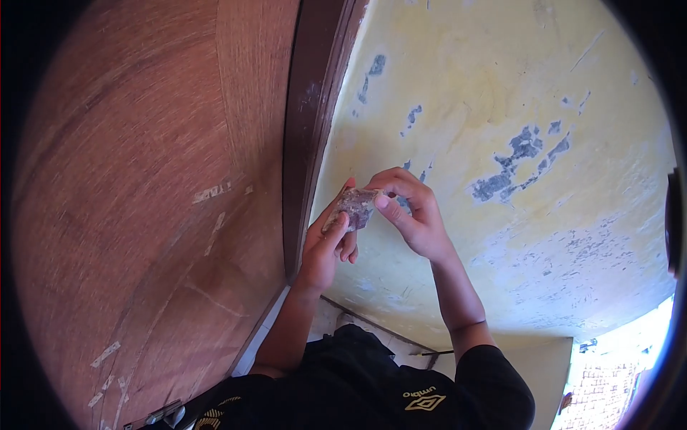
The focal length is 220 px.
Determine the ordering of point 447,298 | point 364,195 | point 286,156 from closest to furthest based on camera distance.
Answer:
point 364,195 → point 447,298 → point 286,156

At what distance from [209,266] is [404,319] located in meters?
0.982

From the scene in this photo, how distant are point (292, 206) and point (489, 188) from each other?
45.7 centimetres

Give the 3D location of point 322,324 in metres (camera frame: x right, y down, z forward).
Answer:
(-0.171, 0.684, 1.377)

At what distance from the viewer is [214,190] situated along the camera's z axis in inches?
10.69

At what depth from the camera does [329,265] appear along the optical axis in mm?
294

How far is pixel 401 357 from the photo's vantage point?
132.7 cm

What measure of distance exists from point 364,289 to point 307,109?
803 millimetres

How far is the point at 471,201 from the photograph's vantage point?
1.184 ft

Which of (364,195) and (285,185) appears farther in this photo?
(285,185)

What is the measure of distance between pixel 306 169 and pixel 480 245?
409 mm

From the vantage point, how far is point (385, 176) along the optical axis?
0.293 metres

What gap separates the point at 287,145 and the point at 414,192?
0.254 m

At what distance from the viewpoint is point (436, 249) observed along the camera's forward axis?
0.279 metres

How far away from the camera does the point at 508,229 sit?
0.355 metres

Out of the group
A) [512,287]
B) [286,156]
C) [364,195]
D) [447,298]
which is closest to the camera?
[364,195]

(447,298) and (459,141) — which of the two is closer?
(459,141)

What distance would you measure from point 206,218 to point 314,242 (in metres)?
0.172

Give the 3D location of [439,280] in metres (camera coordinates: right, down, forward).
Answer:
(0.157, 0.097, 0.344)

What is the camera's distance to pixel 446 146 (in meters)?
0.312

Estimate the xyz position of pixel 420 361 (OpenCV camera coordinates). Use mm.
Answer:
(546, 1024, 1337)

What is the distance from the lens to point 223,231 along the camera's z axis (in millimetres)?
350

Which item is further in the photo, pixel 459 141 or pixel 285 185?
pixel 285 185
